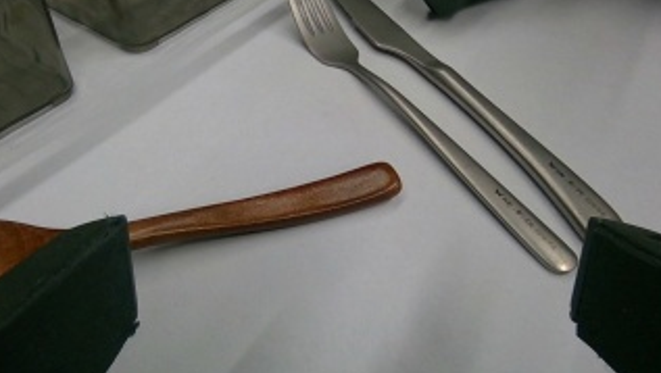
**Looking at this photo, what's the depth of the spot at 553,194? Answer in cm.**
It's about 18 centimeters away.

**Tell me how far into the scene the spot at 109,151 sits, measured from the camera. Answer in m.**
About 0.17 meters from the camera.

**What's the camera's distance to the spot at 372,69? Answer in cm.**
Close to 23 centimeters.

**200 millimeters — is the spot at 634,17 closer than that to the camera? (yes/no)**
no

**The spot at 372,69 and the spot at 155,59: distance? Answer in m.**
Looks like 0.10 meters.

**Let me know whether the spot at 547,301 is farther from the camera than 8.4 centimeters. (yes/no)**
yes

